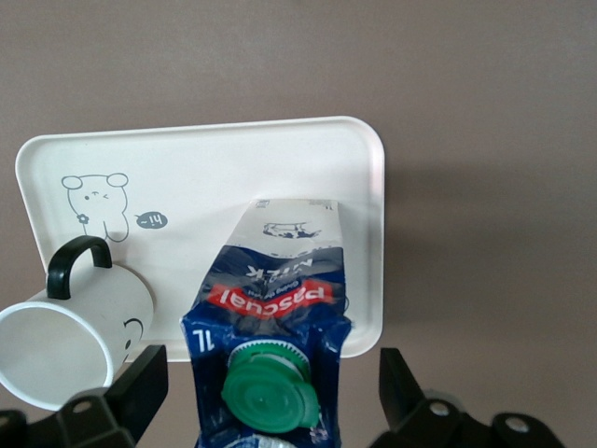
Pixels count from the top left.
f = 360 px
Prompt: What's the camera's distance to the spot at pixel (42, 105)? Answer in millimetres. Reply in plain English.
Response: The depth of the spot at pixel (42, 105) is 297 millimetres.

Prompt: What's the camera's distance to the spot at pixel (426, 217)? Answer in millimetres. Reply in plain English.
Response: The depth of the spot at pixel (426, 217) is 313 millimetres.

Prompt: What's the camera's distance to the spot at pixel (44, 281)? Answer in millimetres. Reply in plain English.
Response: The depth of the spot at pixel (44, 281) is 346 millimetres.

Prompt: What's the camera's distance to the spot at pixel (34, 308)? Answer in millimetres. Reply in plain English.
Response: The depth of the spot at pixel (34, 308) is 271 millimetres.

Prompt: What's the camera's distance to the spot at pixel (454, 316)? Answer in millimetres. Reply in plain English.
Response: The depth of the spot at pixel (454, 316) is 340 millimetres.

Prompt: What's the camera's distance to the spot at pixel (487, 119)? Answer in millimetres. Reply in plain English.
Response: The depth of the spot at pixel (487, 119) is 287 millimetres.

